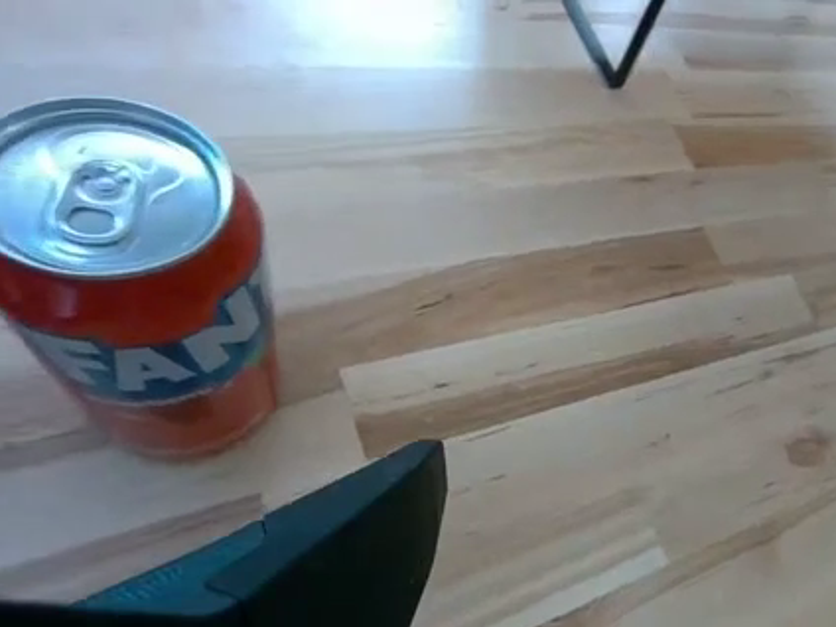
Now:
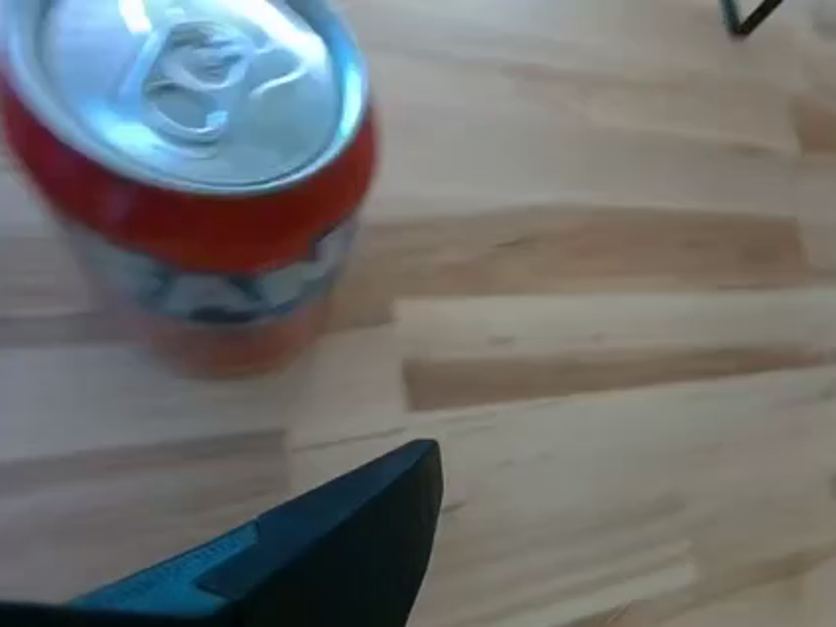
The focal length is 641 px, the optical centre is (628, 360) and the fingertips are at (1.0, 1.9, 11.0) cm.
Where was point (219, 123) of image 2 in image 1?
[122, 226]
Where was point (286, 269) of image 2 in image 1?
[204, 332]
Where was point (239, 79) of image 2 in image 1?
[132, 194]
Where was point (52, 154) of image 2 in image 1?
[4, 277]
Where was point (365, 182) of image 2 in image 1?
[256, 250]
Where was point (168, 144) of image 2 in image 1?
[88, 250]
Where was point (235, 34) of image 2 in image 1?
[123, 164]
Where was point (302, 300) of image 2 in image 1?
[237, 368]
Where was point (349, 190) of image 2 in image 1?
[241, 256]
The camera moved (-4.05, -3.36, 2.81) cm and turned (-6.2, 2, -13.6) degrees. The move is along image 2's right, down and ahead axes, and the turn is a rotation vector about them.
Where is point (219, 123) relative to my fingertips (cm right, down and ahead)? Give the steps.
Same point in image 1: (122, 226)
Lens distortion: small
Without the rotation = (122, 226) rotated by (6.2, -2, 13.6) degrees = (121, 19)
Shift in y = 19 - 123 = -104 px
Pixels from centre = 19 - 360 = -341 px
Depth = (focal length × move down - pixels from centre × move ahead) / shift = (641 × (-3.36) - (-341) × 2.81) / (-104) = (-2153.76 - (-958.21)) / (-104) = -1195.55 / (-104) = 11.5 cm
Right of the camera ≈ -7.5 cm
Down from the camera ≈ -4.3 cm
Offset = (right, down, depth) - fingertips = (-7.5, -4.3, 11.5) - (1.0, 1.9, 11.0) = (-8.5, -6.2, 0.5) cm
Is that point where the fingertips would close? no
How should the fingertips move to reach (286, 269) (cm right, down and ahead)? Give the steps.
Same point in image 1: (204, 332)
Lens distortion: small
Without the rotation = (204, 332) rotated by (6.2, -2, 13.6) degrees = (190, 154)
Shift in y = 154 - 269 = -115 px
Pixels from centre = 154 - 360 = -206 px
Depth = (focal length × move down - pixels from centre × move ahead) / shift = (641 × (-3.36) - (-206) × 2.81) / (-115) = (-2153.76 - (-578.86)) / (-115) = -1574.9 / (-115) = 13.7 cm
Right of the camera = (x - centre x) × depth / focal length = (286 - 628) × 13.7 / 641 = -7.3 cm
Down from the camera = (y - centre y) × depth / focal length = (269 - 360) × 13.7 / 641 = -1.9 cm
Offset = (right, down, depth) - fingertips = (-7.3, -1.9, 13.7) - (1.0, 1.9, 11.0) = (-8.3, -3.8, 2.7) cm
Is that point where the fingertips would close? no
